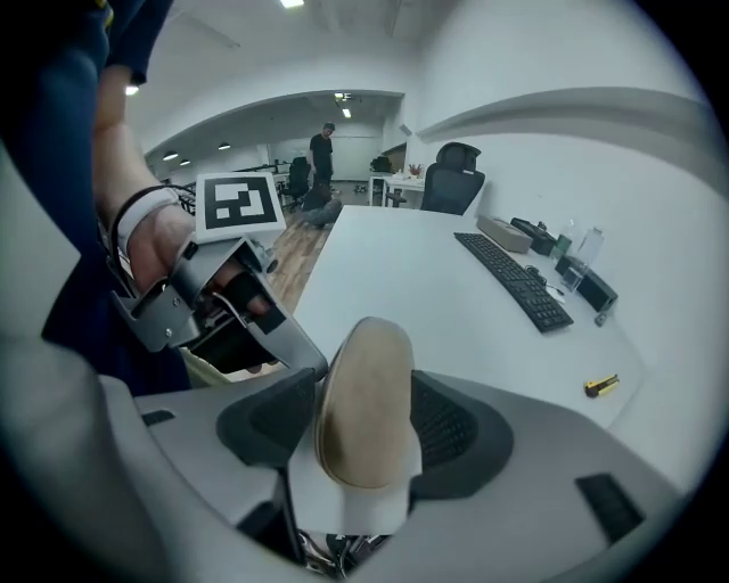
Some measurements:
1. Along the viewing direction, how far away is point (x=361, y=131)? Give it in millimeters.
4155
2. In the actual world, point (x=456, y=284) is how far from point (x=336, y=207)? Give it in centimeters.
296.4
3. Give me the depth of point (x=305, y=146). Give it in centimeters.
399.2
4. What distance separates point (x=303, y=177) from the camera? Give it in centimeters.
327.1
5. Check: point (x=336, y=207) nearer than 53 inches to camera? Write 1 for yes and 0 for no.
0
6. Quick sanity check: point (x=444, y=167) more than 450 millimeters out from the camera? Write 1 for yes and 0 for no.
1
